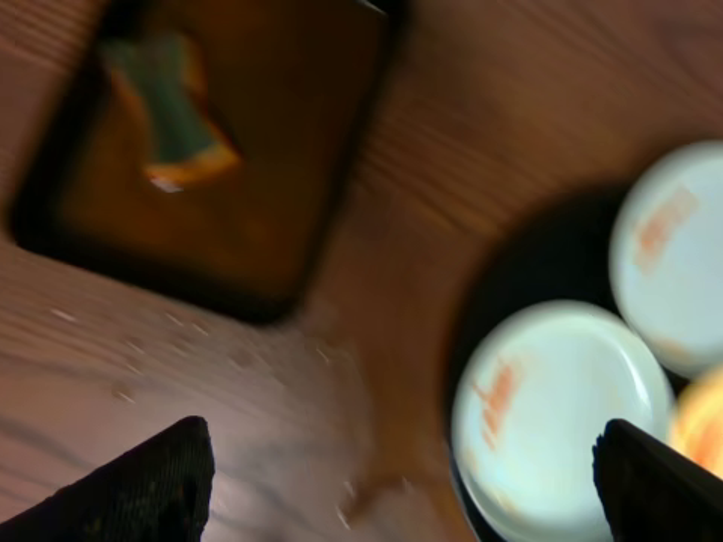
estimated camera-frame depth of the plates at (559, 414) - 38 cm.
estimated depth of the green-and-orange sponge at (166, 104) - 34 cm.
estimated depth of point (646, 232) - 38 cm.
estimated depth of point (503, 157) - 39 cm.
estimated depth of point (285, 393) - 36 cm.
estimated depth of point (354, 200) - 38 cm.
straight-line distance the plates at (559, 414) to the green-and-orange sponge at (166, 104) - 37 cm.
